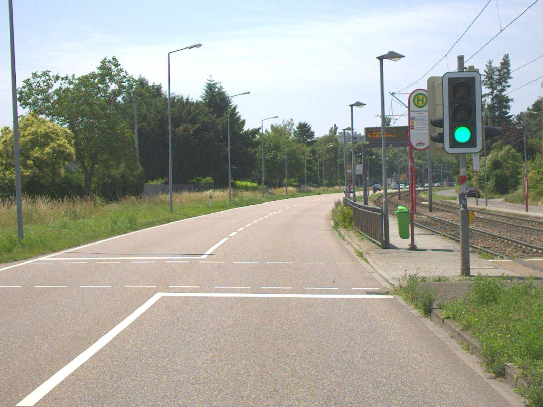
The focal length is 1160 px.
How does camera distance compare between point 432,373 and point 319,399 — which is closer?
point 319,399

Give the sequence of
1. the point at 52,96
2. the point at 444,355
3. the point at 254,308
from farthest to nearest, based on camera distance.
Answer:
the point at 52,96
the point at 254,308
the point at 444,355

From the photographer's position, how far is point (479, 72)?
1982 centimetres

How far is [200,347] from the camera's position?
11042 millimetres

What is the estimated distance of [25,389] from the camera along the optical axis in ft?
28.5

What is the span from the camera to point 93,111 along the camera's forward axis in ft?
256

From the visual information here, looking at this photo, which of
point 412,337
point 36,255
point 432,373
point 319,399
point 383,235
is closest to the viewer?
point 319,399

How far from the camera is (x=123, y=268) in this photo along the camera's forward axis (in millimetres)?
21337

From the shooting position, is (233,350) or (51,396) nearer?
(51,396)

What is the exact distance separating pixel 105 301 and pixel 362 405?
7.86 metres

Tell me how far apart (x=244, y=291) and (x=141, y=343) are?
5.82 m

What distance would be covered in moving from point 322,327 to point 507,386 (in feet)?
13.3

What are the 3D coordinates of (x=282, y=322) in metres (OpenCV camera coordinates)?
(0.12, 1.34, 13.19)

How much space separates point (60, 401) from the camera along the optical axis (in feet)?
27.1

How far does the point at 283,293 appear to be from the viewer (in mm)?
16761

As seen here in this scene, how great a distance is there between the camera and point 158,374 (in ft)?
31.1

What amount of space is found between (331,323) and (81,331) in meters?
2.81

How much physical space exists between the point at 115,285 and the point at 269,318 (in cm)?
489

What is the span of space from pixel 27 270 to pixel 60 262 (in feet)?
7.15

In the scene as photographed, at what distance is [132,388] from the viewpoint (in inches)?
346

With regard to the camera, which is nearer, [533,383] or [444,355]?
[533,383]

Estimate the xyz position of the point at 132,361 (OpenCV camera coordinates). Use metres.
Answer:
(-1.21, 1.37, 10.15)

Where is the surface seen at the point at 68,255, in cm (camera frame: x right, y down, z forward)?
(-453, 114, 2598)
